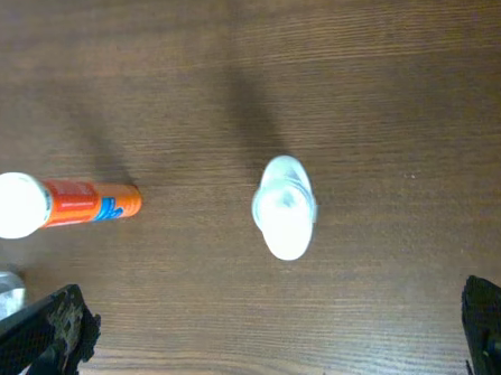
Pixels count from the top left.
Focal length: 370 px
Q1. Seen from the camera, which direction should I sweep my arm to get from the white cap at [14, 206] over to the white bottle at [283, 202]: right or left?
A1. right

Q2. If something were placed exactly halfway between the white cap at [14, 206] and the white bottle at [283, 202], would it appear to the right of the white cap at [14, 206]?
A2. yes

